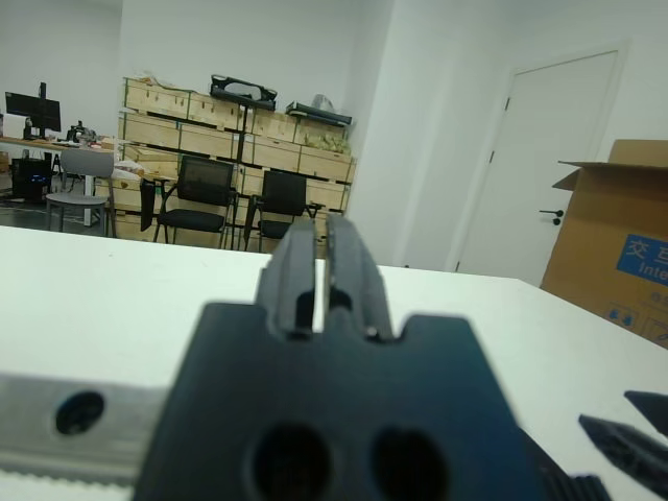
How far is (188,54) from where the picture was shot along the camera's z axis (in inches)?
122.05

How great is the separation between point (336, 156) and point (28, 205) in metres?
3.246

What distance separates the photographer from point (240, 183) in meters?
2.795

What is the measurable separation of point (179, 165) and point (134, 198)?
0.464 meters

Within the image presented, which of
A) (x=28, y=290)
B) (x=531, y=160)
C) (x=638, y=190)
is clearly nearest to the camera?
(x=28, y=290)

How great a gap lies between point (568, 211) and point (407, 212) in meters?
1.358

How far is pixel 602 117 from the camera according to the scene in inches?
85.06

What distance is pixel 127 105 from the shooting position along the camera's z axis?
264.0 centimetres

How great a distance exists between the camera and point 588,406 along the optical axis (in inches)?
14.18

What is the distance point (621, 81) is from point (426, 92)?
1.458 metres

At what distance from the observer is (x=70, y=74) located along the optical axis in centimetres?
325.1

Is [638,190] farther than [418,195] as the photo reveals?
No

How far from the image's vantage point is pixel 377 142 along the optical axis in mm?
3031

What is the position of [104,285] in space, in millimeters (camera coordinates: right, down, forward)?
(-324, 51, 471)

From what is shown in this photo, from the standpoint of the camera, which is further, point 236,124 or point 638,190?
point 236,124

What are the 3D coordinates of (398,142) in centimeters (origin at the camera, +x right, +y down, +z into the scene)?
(81.8, -109.4, 306.9)

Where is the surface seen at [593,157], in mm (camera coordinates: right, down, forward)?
(2026, -695, 2215)

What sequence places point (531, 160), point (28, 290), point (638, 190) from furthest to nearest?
point (531, 160), point (638, 190), point (28, 290)

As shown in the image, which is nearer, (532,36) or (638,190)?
(638,190)

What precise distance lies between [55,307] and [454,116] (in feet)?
11.542

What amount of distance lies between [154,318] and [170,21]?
3.713 metres

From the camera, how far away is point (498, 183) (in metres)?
3.004

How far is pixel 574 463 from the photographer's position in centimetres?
27.2
